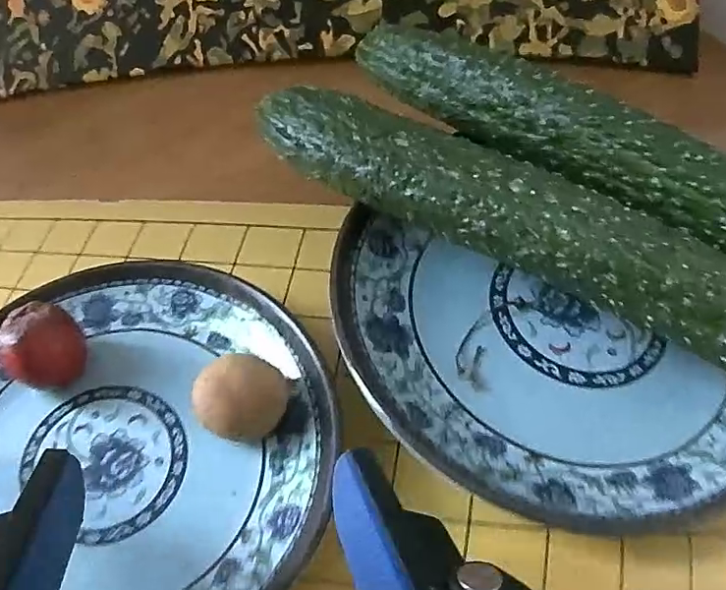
Please tell me the depth of the brown fruit at (240,396) as seen from the camera.
Answer:
16.0cm
Along the viewing direction, how far away is the red fruit at (40,345)?
Answer:
16.9cm
Tell me which of the spot at pixel (409,464) and the spot at pixel (306,297) is more distant from the lens.
Answer:
the spot at pixel (306,297)
Based on this photo, what's the distance between the spot at pixel (122,545) and the red fruit at (40,345)?
Answer:
6.8cm
From the camera, how far is the spot at pixel (101,88)?
Answer:
34.8cm
